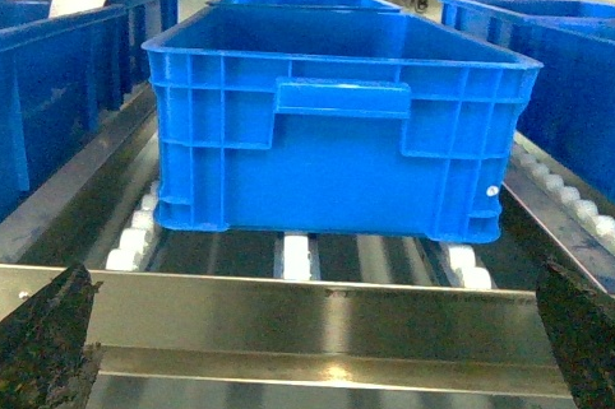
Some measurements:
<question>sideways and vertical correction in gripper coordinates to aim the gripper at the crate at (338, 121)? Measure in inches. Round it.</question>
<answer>Right 2 inches and down 4 inches.</answer>
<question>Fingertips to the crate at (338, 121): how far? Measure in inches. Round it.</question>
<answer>12 inches.</answer>
